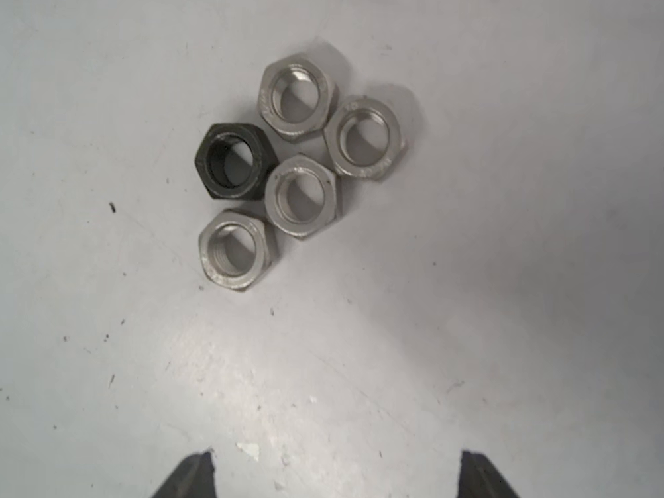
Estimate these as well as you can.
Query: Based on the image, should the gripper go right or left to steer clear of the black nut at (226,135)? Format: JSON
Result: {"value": "right"}
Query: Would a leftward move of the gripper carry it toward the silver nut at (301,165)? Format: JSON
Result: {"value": true}
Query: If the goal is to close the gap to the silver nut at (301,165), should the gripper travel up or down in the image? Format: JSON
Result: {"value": "up"}
